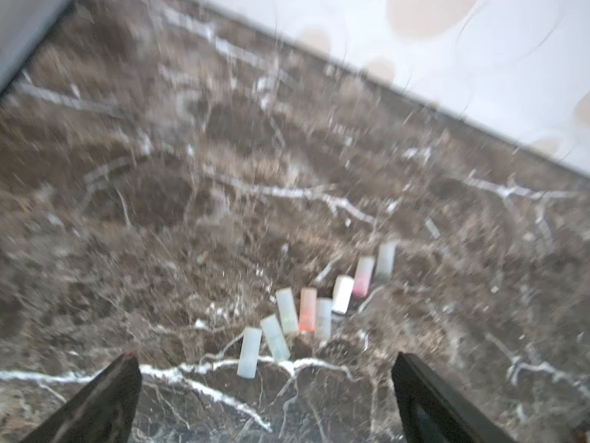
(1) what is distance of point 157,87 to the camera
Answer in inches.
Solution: ~10.7 in
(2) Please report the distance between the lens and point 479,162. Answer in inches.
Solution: ~16.6 in
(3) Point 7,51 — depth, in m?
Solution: ~0.259 m
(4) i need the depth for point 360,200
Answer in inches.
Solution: ~12.6 in
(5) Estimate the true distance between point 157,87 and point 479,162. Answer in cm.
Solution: ~45.4 cm
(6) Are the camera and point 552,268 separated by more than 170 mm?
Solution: Yes
